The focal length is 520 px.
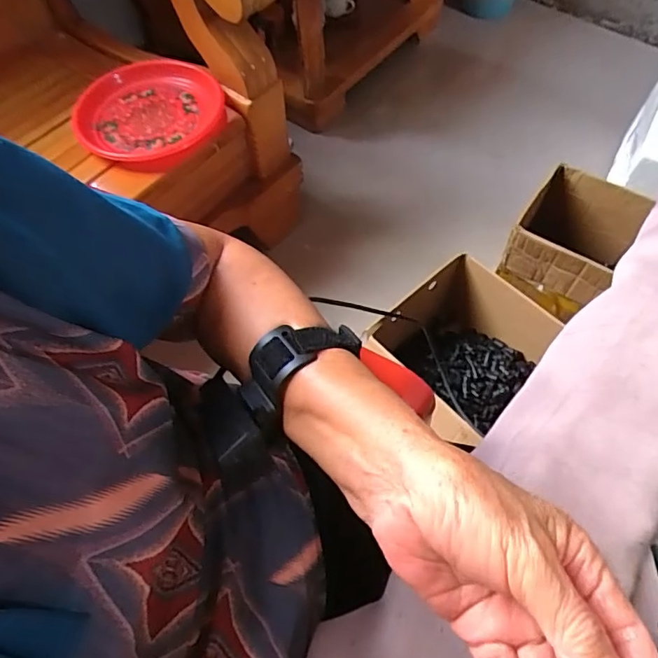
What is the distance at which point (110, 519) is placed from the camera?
0.228 meters

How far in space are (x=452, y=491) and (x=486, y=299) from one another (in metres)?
0.723

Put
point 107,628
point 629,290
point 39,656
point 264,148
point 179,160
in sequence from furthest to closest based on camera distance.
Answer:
point 264,148
point 179,160
point 629,290
point 107,628
point 39,656

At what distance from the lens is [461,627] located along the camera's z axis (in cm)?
23.4

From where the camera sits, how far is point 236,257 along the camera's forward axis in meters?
0.361

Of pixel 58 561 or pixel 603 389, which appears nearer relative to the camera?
pixel 58 561

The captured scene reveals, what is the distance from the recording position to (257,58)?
0.800m

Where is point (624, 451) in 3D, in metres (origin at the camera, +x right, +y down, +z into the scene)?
(0.201, 0.083, 0.351)

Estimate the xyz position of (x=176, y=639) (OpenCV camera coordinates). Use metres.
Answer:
(-0.079, 0.161, 0.268)

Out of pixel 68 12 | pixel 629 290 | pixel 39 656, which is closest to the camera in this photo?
pixel 39 656

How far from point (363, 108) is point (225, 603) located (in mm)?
1219

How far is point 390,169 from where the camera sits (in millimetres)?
1256

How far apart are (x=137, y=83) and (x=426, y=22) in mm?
805

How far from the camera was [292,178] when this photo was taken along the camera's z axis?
99.8 centimetres

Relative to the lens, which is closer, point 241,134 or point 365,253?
point 241,134

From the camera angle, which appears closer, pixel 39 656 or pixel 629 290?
pixel 39 656

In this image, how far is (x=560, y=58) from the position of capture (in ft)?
4.567

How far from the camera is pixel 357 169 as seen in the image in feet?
4.103

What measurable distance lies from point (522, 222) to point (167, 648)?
0.785 m

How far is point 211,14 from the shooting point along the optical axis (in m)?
0.754

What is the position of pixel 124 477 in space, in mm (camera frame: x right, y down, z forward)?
(-97, 70, 245)

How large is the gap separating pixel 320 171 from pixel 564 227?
0.574 metres

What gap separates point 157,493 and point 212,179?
25.97 inches
